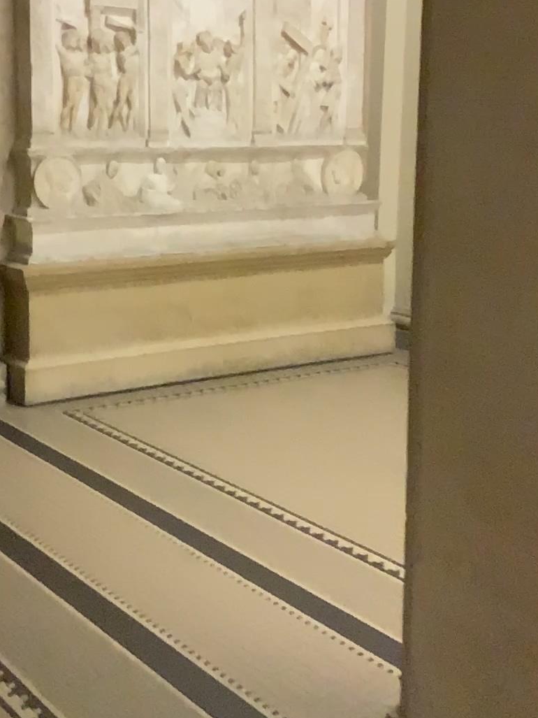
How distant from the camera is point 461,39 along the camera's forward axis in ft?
6.49

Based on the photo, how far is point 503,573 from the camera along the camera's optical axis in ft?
6.73

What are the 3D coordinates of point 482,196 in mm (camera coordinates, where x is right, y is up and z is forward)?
(374, 286, 1983)

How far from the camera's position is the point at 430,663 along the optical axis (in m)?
2.23

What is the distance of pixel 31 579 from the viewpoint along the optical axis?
150 inches

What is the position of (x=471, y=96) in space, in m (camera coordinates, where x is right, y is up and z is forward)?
(0.36, 0.46, 1.98)

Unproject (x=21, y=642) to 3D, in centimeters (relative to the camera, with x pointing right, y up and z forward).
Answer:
(-74, -84, 336)

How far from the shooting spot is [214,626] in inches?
139

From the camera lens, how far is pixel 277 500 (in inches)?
183

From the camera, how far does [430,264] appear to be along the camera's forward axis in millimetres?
2096

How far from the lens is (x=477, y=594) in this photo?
2112 mm

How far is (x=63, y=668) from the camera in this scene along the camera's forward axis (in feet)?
10.6
